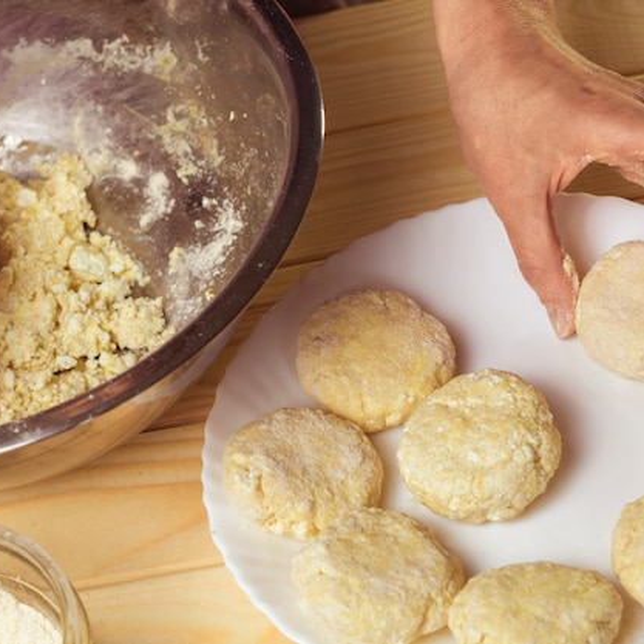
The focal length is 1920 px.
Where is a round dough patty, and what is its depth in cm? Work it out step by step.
Position in the image: (481, 447)
Edge pixels: (405, 484), (550, 413)
Apparent span = sqrt((550 - 405)**2 + (484 - 413)**2) = 161 px
Actual span ~ 6.3 cm
Depth = focal length * actual span / apparent span = 1920 * 6.3 / 161 = 75.1 cm
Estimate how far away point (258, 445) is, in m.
0.764
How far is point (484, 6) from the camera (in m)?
0.814
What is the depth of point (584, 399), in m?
0.786
